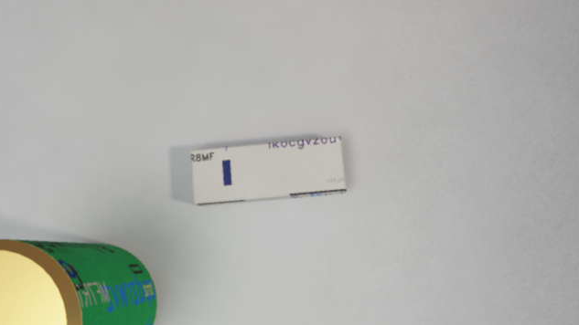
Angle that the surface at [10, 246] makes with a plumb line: 45 deg
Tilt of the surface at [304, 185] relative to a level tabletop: 0 deg
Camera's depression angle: 82 deg
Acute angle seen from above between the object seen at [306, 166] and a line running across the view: 5 deg
